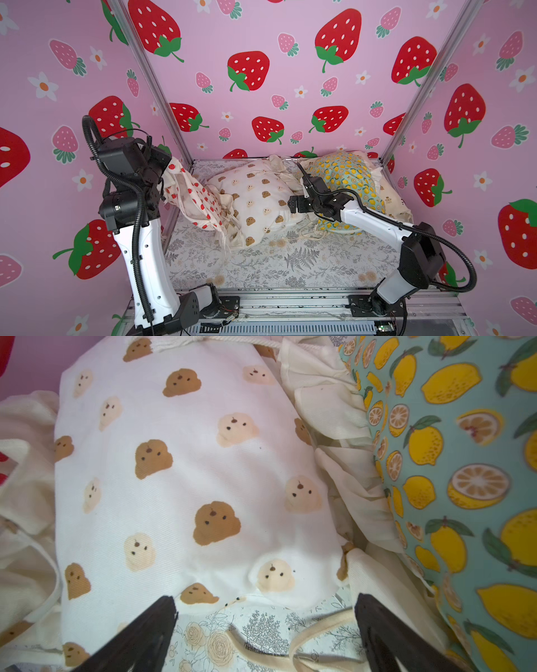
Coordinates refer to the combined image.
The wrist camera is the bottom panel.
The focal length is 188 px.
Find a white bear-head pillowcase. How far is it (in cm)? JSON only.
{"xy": [189, 467], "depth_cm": 17.1}
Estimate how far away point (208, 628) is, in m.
0.251
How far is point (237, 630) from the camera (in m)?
0.241
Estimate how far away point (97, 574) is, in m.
0.181
